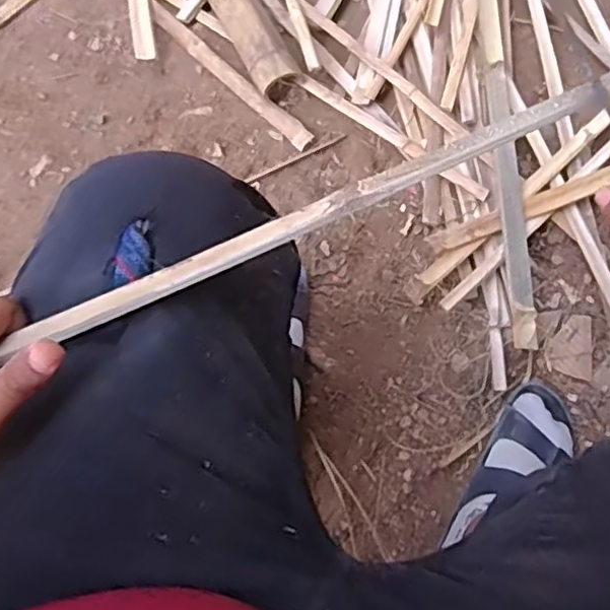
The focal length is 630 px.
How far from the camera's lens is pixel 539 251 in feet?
2.765

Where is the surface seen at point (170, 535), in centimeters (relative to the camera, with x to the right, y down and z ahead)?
(-7.1, 13.3, 44.1)

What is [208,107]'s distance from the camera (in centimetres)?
97.8

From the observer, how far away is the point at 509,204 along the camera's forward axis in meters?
0.788

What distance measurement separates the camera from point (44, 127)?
99.9cm

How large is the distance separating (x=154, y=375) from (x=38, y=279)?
0.325 ft

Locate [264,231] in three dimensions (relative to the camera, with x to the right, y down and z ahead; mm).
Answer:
(-20, -47, 397)

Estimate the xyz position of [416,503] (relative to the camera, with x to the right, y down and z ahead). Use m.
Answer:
(0.144, 0.231, 0.794)

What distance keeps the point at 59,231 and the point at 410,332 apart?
1.633 ft

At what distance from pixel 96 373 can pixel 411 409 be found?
18.77 inches

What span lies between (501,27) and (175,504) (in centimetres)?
81.7

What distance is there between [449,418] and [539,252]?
0.261 metres

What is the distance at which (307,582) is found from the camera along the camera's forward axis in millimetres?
438

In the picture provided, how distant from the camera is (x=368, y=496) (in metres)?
0.812

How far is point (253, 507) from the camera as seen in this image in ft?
1.511

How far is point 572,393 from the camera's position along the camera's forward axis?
78.9 cm

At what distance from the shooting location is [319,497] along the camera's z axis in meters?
0.827

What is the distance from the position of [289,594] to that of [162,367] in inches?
6.17
